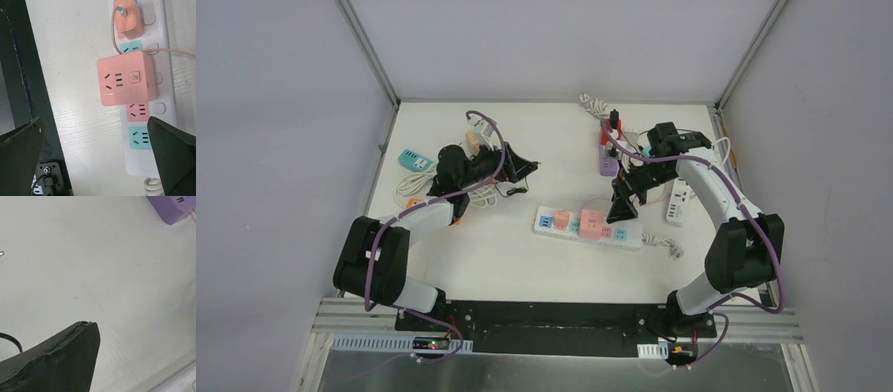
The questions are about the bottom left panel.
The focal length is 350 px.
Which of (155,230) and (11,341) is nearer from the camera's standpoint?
(11,341)

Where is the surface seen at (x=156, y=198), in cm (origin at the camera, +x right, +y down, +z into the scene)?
(7.0, -11.7, 41.7)

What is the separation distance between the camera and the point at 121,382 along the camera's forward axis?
325 millimetres

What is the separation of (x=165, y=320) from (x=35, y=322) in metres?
0.131

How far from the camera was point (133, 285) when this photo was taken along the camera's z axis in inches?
14.85

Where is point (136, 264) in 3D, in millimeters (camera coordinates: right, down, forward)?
(43, -33, 391)

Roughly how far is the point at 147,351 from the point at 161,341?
21 mm

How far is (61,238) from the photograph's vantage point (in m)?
0.372

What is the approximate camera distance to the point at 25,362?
0.105 m

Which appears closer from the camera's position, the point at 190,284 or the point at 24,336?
the point at 24,336

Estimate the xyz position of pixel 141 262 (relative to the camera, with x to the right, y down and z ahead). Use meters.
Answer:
(0.049, -0.035, 0.394)

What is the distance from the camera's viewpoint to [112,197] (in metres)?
0.421

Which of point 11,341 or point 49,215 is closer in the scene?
point 11,341

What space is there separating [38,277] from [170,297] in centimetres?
14.1

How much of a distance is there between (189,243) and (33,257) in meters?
0.195

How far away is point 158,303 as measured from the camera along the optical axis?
0.377 meters

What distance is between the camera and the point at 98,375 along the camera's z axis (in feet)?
1.053

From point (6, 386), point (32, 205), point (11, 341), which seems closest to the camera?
point (6, 386)

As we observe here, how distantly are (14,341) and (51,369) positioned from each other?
0.682 ft

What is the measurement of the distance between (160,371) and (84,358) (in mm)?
219

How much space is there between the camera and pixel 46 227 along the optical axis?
0.372 m

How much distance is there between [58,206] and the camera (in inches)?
15.32

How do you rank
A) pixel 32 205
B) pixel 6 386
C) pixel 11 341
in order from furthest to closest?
pixel 32 205 → pixel 11 341 → pixel 6 386
